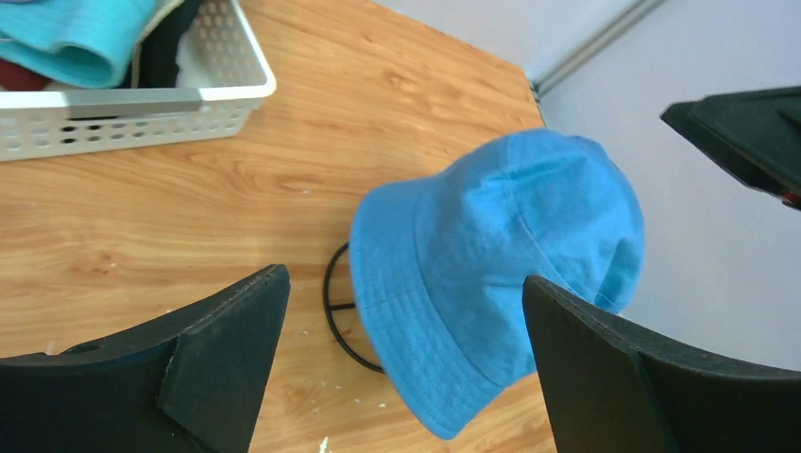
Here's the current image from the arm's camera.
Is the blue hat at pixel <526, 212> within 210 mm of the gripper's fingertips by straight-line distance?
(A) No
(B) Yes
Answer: B
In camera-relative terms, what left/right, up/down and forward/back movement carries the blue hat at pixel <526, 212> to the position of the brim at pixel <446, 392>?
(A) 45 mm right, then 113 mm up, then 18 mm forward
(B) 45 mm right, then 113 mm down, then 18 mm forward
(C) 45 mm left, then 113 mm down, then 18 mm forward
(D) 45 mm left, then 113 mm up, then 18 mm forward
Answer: C
